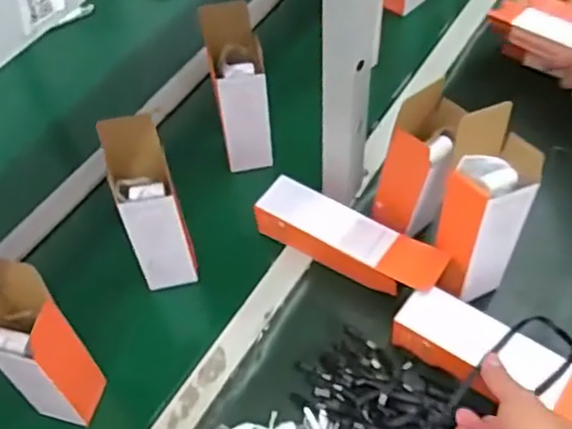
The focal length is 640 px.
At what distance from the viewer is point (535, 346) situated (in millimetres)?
691

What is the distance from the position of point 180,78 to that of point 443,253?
52.7 centimetres

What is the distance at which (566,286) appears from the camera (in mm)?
804

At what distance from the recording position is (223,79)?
811mm

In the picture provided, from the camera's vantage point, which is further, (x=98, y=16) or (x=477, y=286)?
(x=98, y=16)

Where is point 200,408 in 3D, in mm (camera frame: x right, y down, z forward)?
(-97, 220, 730)

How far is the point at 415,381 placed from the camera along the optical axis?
0.717 m

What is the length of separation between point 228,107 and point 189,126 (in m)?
0.172

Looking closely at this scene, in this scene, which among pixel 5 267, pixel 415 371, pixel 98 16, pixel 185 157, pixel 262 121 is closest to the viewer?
pixel 5 267

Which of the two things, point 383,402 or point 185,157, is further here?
point 185,157

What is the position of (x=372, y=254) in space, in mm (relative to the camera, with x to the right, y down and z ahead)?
(103, 48, 774)

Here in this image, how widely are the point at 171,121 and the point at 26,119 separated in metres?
0.359

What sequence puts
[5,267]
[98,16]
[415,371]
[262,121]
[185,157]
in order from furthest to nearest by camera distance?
1. [98,16]
2. [185,157]
3. [262,121]
4. [415,371]
5. [5,267]

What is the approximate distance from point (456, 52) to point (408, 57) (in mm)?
164

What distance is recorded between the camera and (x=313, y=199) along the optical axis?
81.4 centimetres

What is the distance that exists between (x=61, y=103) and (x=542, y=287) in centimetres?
90.5

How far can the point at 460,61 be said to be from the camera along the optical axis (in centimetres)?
103.2

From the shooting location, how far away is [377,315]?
2.579 feet

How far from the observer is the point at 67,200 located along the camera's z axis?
2.969ft

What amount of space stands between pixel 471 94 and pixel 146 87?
559mm

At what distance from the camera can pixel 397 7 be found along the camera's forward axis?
1101 mm

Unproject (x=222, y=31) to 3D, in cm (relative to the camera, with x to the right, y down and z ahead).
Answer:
(-7.9, -22.8, 79.6)
